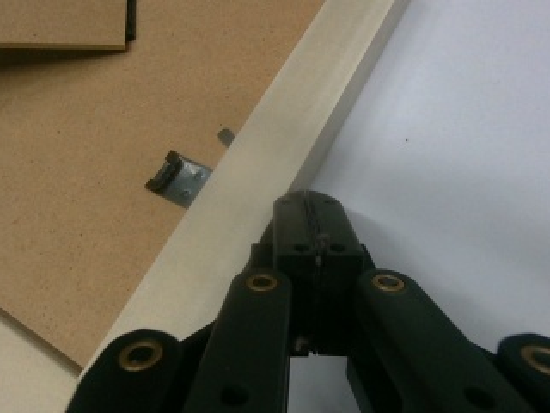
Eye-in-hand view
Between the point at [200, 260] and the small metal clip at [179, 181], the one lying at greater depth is the small metal clip at [179, 181].
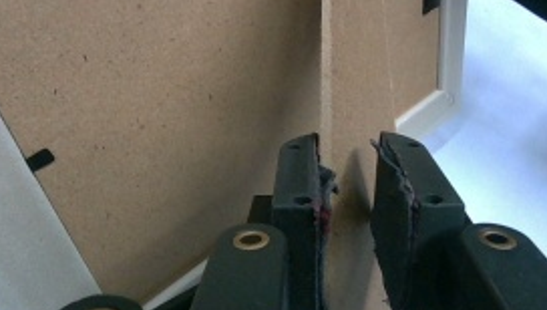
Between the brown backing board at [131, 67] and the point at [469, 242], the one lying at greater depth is the brown backing board at [131, 67].
